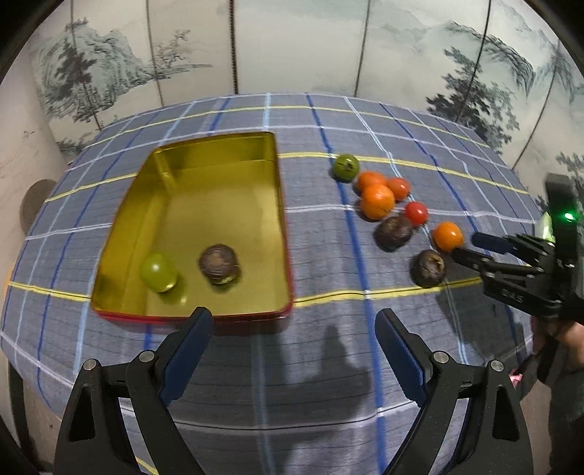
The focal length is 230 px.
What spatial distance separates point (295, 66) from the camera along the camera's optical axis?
66.6cm

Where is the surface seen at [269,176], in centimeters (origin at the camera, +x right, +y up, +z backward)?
(-3.0, 9.3, -28.4)

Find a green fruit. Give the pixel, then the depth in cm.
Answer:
(159, 272), 16.9 cm

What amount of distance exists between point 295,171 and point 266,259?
143mm

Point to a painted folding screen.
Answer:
(292, 48)

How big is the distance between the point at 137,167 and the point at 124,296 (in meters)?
0.25

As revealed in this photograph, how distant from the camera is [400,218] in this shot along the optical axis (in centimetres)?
22.0

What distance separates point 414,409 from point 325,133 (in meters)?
0.42

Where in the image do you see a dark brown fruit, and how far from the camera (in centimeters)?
(219, 264), 18.6 centimeters

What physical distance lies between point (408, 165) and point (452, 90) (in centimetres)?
76.6

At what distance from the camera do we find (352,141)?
1.156 feet

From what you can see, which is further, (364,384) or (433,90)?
(433,90)

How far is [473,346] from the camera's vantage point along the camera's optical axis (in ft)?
0.53

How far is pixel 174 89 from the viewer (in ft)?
2.54

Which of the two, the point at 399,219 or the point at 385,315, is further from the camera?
the point at 399,219

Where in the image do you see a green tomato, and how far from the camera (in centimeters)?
[346, 167], 26.3 centimeters

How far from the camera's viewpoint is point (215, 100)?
0.47 meters

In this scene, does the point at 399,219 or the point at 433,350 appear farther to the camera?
the point at 399,219

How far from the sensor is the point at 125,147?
0.35 metres

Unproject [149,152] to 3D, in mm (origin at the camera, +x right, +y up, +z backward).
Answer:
(-269, 177, -331)

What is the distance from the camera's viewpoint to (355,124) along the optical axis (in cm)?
39.8
